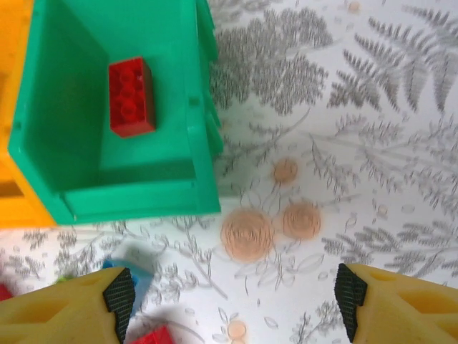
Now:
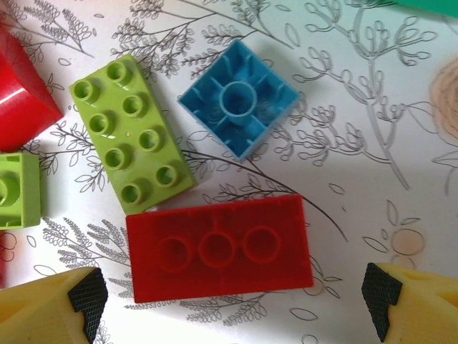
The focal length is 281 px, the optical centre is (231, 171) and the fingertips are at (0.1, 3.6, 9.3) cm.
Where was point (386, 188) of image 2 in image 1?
[215, 301]
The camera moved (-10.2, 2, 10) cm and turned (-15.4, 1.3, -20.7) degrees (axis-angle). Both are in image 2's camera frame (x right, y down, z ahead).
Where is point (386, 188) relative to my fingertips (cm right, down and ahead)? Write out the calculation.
Match in image 1: (215, 301)
Lens distortion: small
With the camera's turn undone = (215, 301) rotated by (15.4, -1.3, 20.7) degrees = (181, 206)
Disparity in x = 181 − 386 = -205 px
Pixels from centre = 181 − 231 = -50 px
Depth = (focal length × move right − pixels from centre × move ahead) / disparity = (281 × (-10.2) − (-50) × 10) / (-205) = (-2866.2 − (-500)) / (-205) = -2366.2 / (-205) = 11.5 cm
Right of the camera = (x − centre x) × depth / focal length = (386 − 231) × 11.5 / 281 = 6.3 cm
Down from the camera = (y − centre y) × depth / focal length = (188 − 171) × 11.5 / 281 = 0.7 cm
Offset = (right, down, depth) − fingertips = (6.3, 0.7, 11.5) − (0.1, 3.6, 9.3) = (6.2, -2.9, 2.2) cm
If I closed now, would that point be between the fingertips? no
